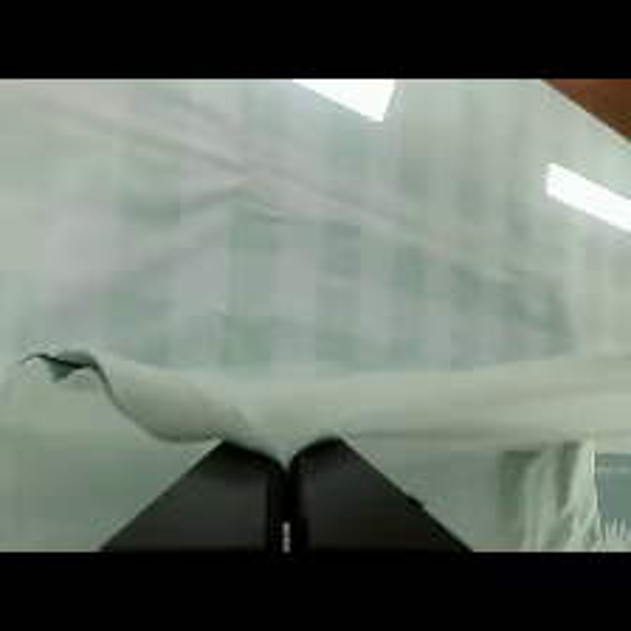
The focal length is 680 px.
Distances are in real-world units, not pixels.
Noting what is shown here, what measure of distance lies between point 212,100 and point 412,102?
0.197 m

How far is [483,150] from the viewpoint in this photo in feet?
1.990

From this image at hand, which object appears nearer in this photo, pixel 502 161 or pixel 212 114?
pixel 212 114

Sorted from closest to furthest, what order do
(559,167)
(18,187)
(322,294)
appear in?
(18,187) < (322,294) < (559,167)

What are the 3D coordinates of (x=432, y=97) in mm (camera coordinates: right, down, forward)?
(116, -192, 567)

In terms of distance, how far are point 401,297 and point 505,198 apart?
0.179 m

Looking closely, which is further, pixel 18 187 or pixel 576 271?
pixel 576 271

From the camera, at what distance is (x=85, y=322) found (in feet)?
1.170

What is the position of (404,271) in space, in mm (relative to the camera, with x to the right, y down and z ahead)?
(85, -43, 526)

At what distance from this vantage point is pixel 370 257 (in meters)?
0.503

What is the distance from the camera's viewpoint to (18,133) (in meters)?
0.344

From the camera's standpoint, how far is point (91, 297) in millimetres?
360

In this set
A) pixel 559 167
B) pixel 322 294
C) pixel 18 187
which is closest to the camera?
pixel 18 187

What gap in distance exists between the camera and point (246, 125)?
439mm

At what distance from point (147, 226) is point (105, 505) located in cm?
15.5

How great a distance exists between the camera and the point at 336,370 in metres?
0.472

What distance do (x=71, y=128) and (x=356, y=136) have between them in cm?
22.0

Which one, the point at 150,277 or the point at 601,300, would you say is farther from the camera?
the point at 601,300

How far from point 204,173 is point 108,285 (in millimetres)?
97

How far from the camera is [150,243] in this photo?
38.6 centimetres

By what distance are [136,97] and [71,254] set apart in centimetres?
10.4

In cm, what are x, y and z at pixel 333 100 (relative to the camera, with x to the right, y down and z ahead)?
(2.9, -16.5, 49.2)

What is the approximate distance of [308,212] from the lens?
466mm
